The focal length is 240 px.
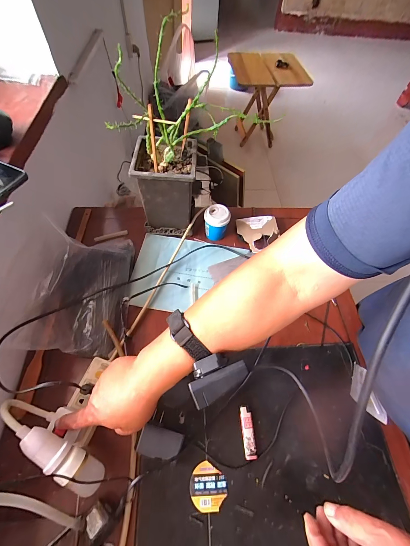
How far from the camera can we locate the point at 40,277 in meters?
0.452

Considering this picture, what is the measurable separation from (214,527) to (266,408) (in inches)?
6.98

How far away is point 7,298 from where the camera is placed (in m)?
0.412

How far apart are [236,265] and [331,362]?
0.278m

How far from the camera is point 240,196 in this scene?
129.9 centimetres

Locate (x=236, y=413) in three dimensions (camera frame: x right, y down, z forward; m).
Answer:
(0.055, 0.246, 0.423)

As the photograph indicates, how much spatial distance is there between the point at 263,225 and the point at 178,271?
239mm

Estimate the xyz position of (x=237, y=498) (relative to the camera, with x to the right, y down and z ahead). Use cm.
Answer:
(4.8, 34.0, 36.5)

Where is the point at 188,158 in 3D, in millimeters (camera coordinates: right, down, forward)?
(-34, -241, 508)

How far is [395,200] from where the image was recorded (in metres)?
0.182

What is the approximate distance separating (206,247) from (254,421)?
0.362 m

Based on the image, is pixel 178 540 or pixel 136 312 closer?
pixel 178 540

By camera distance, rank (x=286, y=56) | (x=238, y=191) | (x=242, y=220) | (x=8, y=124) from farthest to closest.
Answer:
(x=286, y=56), (x=238, y=191), (x=242, y=220), (x=8, y=124)

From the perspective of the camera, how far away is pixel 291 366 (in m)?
0.493

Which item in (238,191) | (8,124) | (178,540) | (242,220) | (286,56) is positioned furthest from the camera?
(286,56)

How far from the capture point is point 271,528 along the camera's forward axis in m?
0.348

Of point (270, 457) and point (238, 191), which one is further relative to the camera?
point (238, 191)

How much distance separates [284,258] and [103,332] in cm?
35.7

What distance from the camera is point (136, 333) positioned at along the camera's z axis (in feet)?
1.607

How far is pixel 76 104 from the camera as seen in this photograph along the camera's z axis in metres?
0.981

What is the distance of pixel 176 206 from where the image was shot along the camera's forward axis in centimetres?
51.7

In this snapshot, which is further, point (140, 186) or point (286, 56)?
point (286, 56)

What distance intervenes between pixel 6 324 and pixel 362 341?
2.097ft
